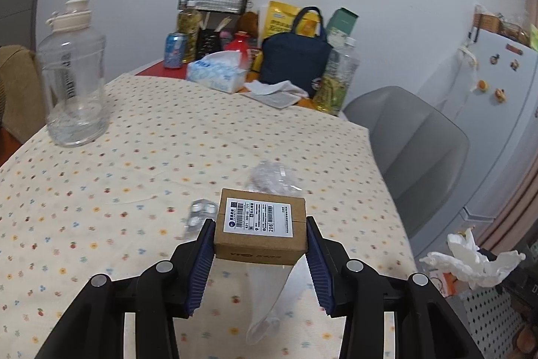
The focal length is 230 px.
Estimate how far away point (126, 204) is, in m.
0.236
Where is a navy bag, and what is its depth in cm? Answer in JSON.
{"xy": [294, 57], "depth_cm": 62.3}
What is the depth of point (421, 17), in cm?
71.6
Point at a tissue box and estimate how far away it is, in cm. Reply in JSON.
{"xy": [217, 70], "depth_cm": 53.1}
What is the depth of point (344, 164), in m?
0.426
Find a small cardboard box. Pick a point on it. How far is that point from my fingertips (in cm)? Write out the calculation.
Where the fingertips would meet: at (257, 225), depth: about 13.1 cm
Small cardboard box: at (259, 227), depth: about 10.8 cm
Forward = object depth - fingertip depth = 10.8 - 13.1 = -2.3 cm
Right of the fingertips: about 0.1 cm
Down from the fingertips: about -0.5 cm
Straight-line distance = sqrt(forward^2 + right^2 + down^2) = sqrt((-2.3)^2 + 0.1^2 + (-0.5)^2) = 2.4 cm
